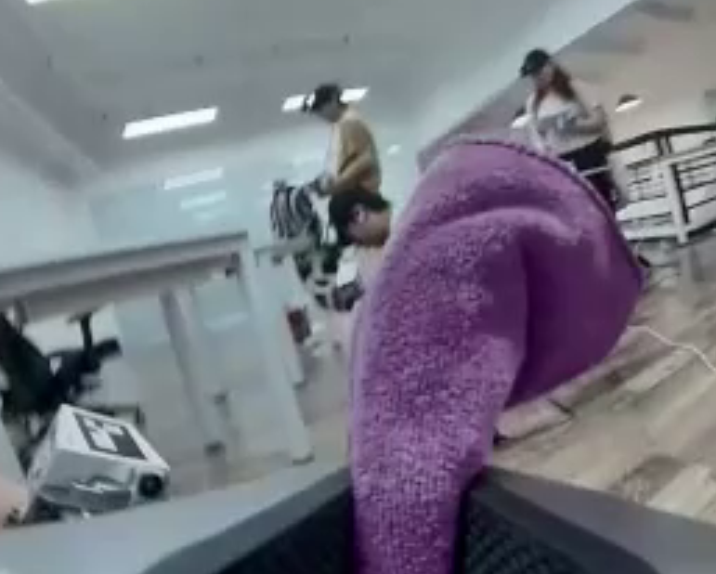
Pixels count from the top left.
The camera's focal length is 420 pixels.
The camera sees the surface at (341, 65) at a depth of 564 centimetres.
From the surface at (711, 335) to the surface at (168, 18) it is 533 centimetres.
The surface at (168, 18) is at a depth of 396 centimetres.
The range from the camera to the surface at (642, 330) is 149 centimetres.
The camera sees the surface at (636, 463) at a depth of 77 centimetres.
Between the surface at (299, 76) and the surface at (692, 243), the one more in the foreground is the surface at (692, 243).
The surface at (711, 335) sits 120 centimetres from the camera.
